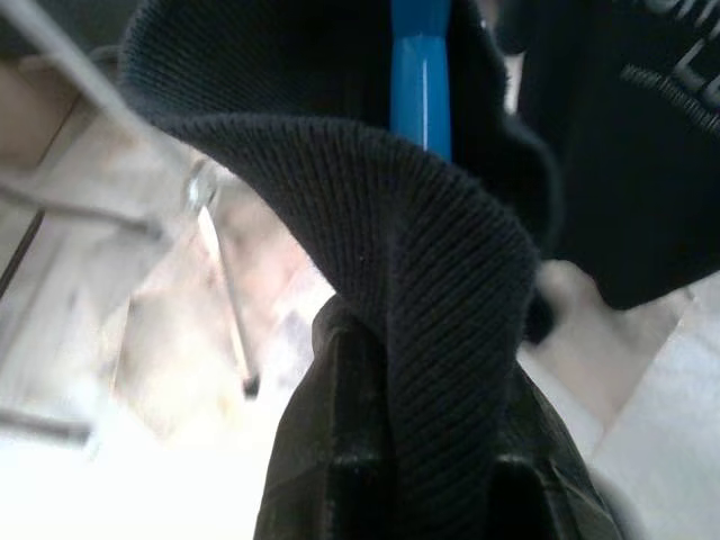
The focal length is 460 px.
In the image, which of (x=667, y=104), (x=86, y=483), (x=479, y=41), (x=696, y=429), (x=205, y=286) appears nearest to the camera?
(x=479, y=41)

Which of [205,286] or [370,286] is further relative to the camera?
[205,286]

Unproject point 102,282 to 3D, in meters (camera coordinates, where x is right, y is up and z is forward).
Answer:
(-0.590, -0.026, 1.030)

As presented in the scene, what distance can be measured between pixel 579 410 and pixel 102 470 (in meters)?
0.834

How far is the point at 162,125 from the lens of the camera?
6.3 centimetres

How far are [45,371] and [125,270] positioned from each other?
0.846ft

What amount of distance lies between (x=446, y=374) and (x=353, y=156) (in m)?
0.029

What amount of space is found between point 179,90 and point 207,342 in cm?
89.3

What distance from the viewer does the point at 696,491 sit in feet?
2.132

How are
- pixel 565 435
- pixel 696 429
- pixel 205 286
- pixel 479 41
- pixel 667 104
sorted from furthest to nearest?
pixel 205 286
pixel 696 429
pixel 667 104
pixel 479 41
pixel 565 435

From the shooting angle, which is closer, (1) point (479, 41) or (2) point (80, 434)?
(1) point (479, 41)

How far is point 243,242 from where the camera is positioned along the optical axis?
1021 millimetres

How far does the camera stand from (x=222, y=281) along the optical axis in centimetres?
75.9

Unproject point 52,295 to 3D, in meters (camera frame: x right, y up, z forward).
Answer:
(-0.711, -0.055, 1.037)

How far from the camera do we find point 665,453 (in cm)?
67.9

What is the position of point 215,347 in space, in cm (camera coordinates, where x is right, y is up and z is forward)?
(-29.0, -14.9, 89.5)

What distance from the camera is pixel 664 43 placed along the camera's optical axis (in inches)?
15.68

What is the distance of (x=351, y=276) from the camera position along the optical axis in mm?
67

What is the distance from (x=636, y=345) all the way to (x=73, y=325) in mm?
1111

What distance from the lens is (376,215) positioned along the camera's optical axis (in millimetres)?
60

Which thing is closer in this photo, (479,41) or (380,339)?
(380,339)

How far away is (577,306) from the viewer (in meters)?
0.824

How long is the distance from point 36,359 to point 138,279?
0.256m
